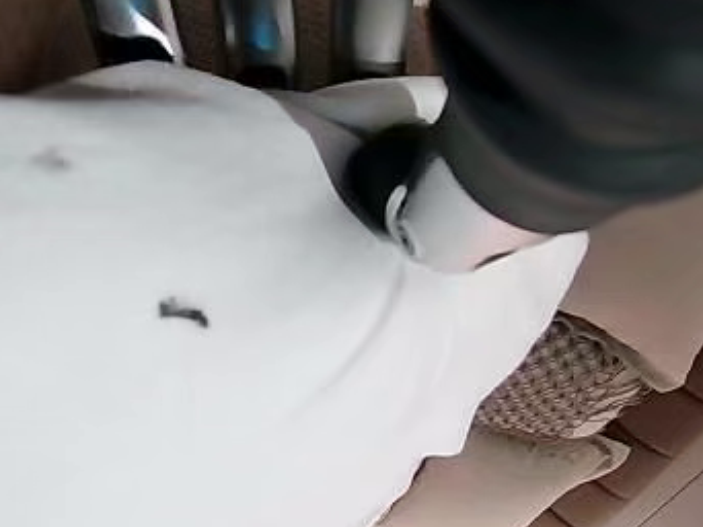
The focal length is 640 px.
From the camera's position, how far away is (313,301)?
0.494ft

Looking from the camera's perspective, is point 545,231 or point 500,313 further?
point 500,313

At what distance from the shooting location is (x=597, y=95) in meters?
0.083

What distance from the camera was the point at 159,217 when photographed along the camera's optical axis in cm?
13.0

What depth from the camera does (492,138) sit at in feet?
0.343

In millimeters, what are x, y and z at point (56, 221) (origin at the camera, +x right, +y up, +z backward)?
(-56, 8, -116)

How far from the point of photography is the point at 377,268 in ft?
0.534

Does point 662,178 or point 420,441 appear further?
point 420,441

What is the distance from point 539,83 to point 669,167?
27 millimetres

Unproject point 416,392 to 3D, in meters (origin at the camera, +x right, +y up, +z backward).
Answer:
(0.017, -0.035, -0.181)

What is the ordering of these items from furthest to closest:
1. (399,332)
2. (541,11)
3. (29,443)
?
(399,332), (29,443), (541,11)

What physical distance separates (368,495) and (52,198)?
11.7 cm

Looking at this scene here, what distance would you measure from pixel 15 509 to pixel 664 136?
0.387 feet

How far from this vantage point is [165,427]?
12.8cm

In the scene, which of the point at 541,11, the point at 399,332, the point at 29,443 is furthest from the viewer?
the point at 399,332

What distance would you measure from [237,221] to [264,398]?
4.0 cm

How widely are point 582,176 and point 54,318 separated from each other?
9.3 centimetres

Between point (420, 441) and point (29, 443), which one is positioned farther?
point (420, 441)

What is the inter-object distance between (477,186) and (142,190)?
6.6 cm

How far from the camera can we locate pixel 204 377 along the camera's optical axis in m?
0.133

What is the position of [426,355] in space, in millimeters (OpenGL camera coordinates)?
(20, -25, -179)

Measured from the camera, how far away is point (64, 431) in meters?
0.114

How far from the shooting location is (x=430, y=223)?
140 mm
